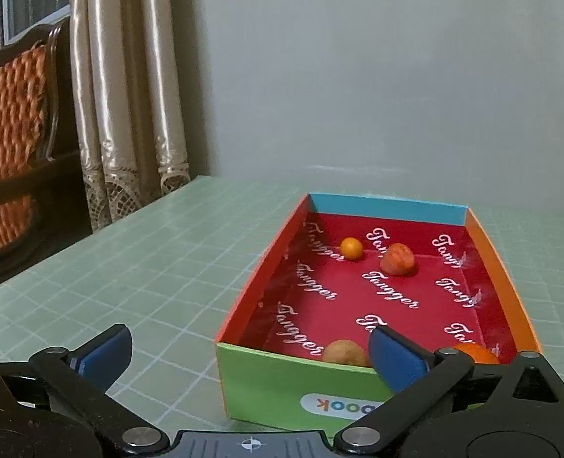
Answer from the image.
**Which lies at a shorter distance from the camera: the reddish fruit at x=398, y=259 or point x=50, y=237?**
Between the reddish fruit at x=398, y=259 and point x=50, y=237, the lens is nearest to the reddish fruit at x=398, y=259.

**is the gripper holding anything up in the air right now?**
No, nothing is being held up by the gripper.

**What's the distance from my viewpoint to point x=175, y=272?**
From the lens, point x=175, y=272 is about 343 millimetres away.

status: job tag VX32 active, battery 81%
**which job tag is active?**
VX32

**Point x=109, y=279 is further than the coloured box at x=272, y=386 by how much?**
In this image, point x=109, y=279 is behind the coloured box at x=272, y=386 by roughly 165 millimetres.

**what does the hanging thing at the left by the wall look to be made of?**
Shiny fabric

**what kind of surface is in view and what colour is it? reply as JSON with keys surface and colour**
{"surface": "tiled", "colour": "pale green"}

**how much deeper in the frame is the small orange fruit at x=350, y=247 than the tan fruit at x=344, y=353**
Relative to the camera, the small orange fruit at x=350, y=247 is deeper than the tan fruit at x=344, y=353 by 149 millimetres.

